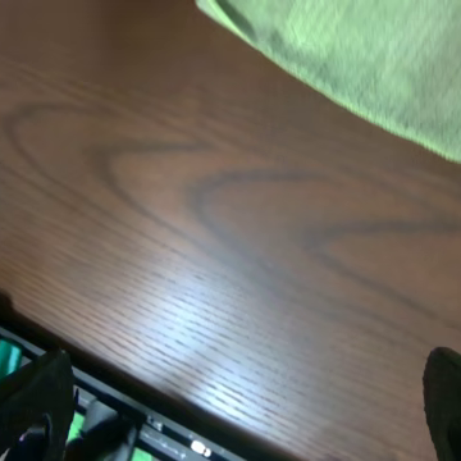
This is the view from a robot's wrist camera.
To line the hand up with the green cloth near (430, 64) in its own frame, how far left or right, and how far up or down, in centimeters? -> 12.8 cm to the right, 5.6 cm up.
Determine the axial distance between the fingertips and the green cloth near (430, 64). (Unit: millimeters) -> About 236 mm.
